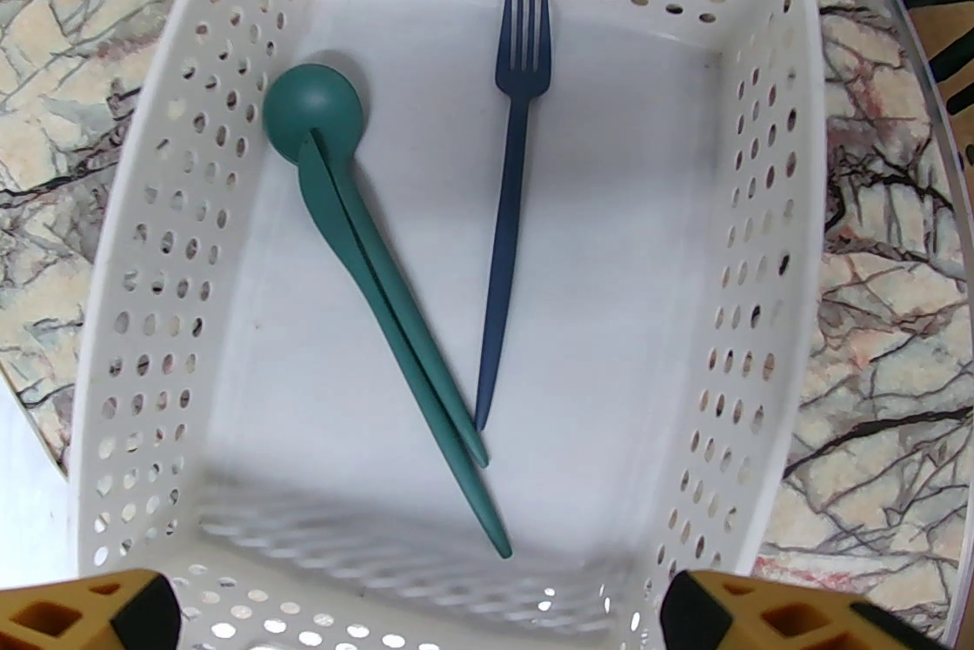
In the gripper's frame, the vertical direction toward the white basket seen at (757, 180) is up.
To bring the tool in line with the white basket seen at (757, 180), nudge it right.
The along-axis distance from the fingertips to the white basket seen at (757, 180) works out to 11.2 centimeters.
